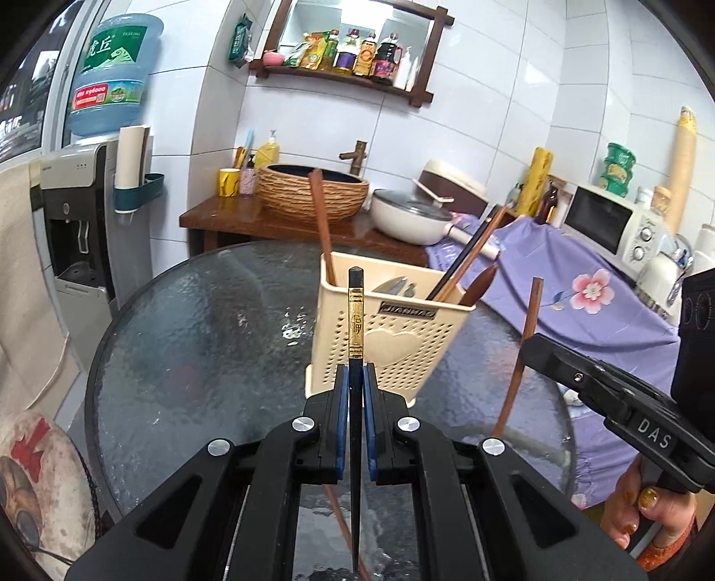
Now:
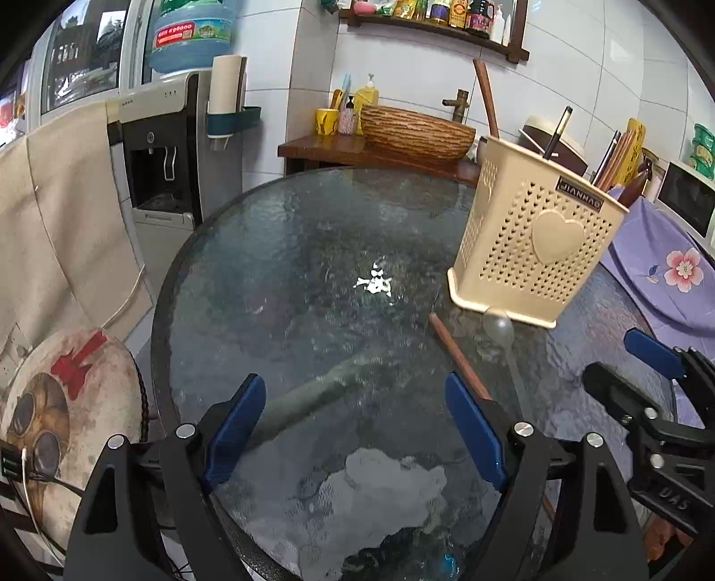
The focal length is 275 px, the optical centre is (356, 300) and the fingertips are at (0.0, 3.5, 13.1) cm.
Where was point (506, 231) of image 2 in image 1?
[336, 350]
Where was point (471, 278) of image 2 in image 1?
[318, 381]
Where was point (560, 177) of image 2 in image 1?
[382, 302]
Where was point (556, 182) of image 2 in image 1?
[378, 307]
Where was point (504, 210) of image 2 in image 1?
[330, 335]
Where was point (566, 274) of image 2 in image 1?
[410, 369]
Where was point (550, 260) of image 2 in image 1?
[388, 363]
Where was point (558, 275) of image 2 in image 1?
[402, 371]
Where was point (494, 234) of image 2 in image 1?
[327, 351]
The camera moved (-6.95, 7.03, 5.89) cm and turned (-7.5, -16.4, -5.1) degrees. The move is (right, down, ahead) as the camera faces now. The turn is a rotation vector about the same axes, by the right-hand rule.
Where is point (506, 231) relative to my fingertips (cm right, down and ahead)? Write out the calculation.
Match in image 1: (336, 350)
Lens distortion: too large to triangulate
Depth ≈ 19.3 cm
Right of the camera ≈ 12.0 cm
Down from the camera ≈ -5.6 cm
Offset = (right, down, depth) - fingertips = (12.0, -5.6, 19.3) - (0.0, 3.5, 13.1) = (12.0, -9.1, 6.2) cm
Between the fingers? no
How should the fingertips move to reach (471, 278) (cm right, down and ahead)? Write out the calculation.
Match in image 1: (318, 381)
Lens distortion: too large to triangulate
Depth ≈ 23.4 cm
Right of the camera ≈ 10.4 cm
Down from the camera ≈ -2.0 cm
Offset = (right, down, depth) - fingertips = (10.4, -2.0, 23.4) - (0.0, 3.5, 13.1) = (10.4, -5.5, 10.3) cm
Between the fingers? no
